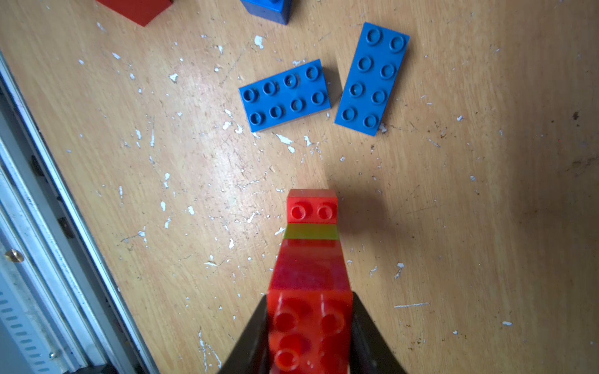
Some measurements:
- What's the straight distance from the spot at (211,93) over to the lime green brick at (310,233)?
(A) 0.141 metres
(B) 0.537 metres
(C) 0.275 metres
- A
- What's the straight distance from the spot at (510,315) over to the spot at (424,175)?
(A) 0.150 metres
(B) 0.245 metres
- A
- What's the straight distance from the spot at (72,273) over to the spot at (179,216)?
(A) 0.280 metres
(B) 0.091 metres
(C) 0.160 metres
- C
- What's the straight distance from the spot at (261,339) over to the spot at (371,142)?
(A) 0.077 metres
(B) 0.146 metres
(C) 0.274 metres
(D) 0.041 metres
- B
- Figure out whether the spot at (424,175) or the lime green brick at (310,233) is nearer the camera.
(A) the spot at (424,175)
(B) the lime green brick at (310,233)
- B
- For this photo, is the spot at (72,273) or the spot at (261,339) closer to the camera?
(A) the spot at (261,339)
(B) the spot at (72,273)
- A
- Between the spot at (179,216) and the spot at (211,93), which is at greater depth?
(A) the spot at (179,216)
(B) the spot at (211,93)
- A
